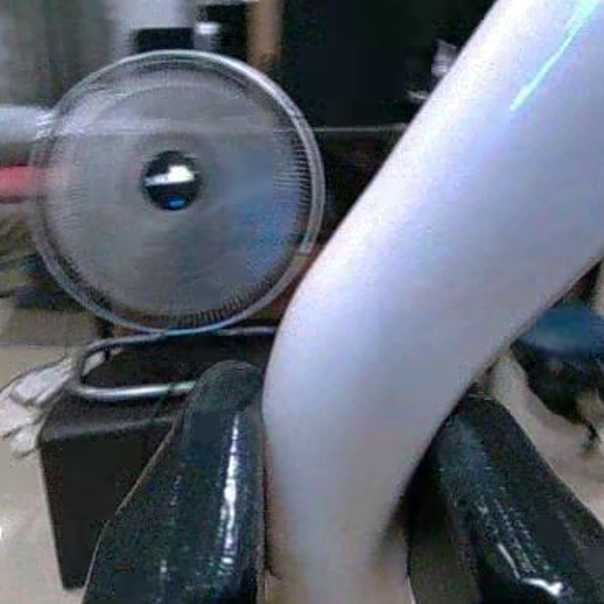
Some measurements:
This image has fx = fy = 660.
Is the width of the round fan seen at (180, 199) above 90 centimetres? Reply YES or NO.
NO.
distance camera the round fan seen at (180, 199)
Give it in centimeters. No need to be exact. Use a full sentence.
Measured from the camera, the round fan seen at (180, 199) is 97 centimetres away.
